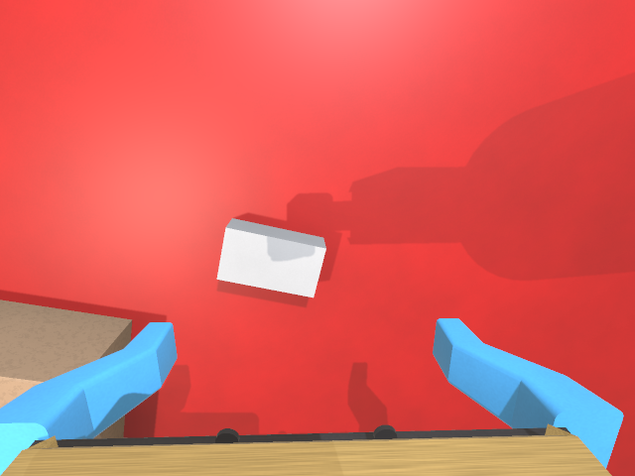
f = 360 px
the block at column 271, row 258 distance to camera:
20 centimetres
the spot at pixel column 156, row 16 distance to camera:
18 centimetres
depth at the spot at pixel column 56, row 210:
21 centimetres
